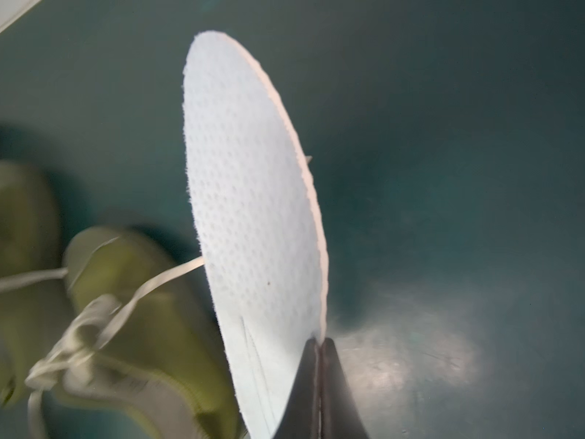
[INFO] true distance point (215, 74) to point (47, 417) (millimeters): 501
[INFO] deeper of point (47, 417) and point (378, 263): point (47, 417)
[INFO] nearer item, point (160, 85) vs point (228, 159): point (228, 159)
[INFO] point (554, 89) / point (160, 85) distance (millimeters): 391
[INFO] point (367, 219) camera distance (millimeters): 226
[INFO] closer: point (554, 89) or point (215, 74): point (215, 74)
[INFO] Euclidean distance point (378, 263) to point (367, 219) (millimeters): 39
